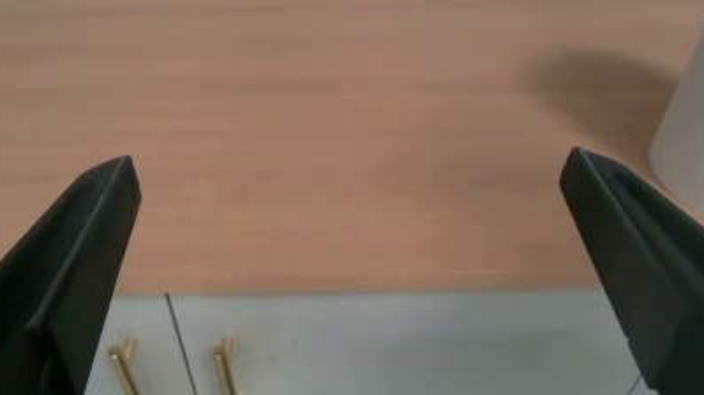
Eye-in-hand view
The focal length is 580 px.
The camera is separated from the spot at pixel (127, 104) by 55.0 cm.
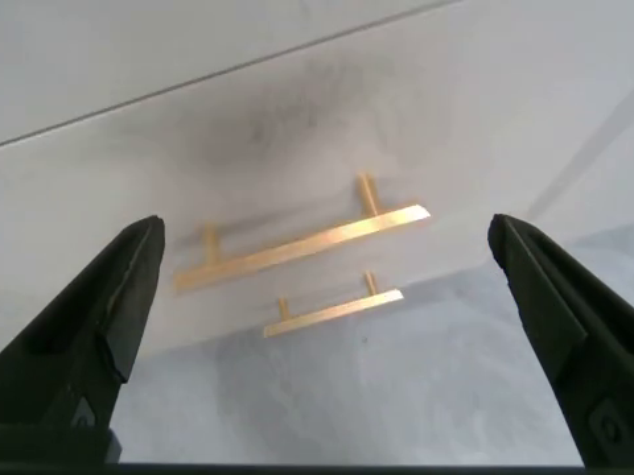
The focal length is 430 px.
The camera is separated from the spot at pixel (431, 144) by 23.3 cm.
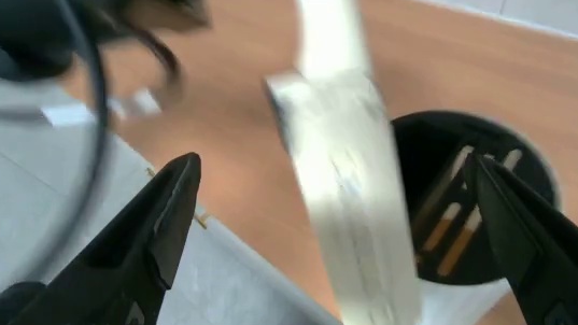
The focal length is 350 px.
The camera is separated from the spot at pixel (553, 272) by 7.4 cm.
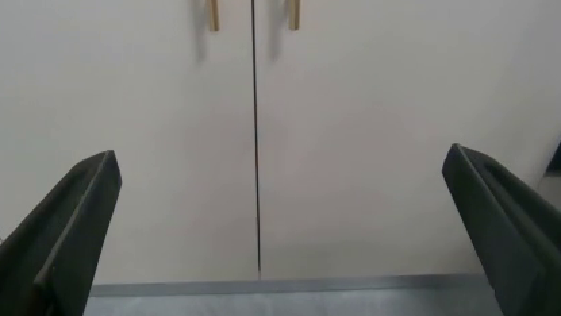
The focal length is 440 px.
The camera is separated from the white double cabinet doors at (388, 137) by 57.5 cm.
